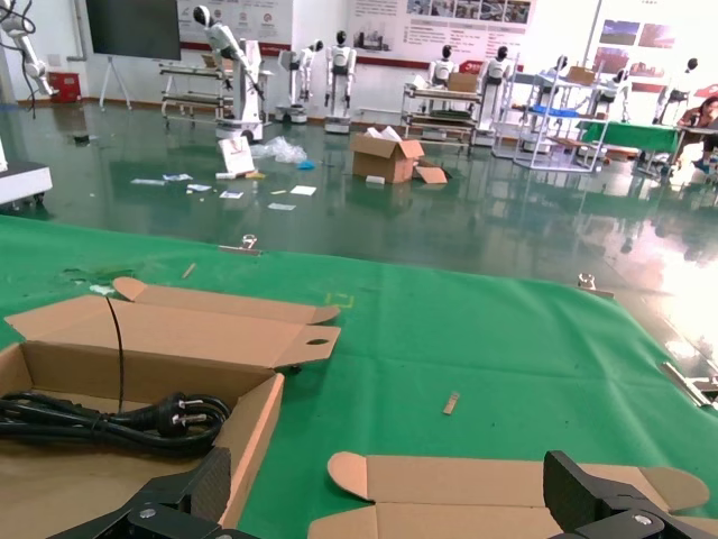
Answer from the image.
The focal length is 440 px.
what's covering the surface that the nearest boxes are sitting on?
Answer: They're sitting on a green cloth or mat.
Please report the distance between the lens and the point at x=168, y=337. I need it in m. Answer in a sentence.
Answer: The camera is separated from the point at x=168, y=337 by 0.44 m.
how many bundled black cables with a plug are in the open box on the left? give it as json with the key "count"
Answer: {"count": 1}
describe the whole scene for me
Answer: Two open cardboard boxes sit on a green-covered surface in the foreground, and the one on the left holds a bundled black cable with a plug. Behind them is a big room with a shiny green floor, with a cardboard box and scraps of litter lying on it. White and black robots, carts and wall posters line the far side, and a person sits over on the right.
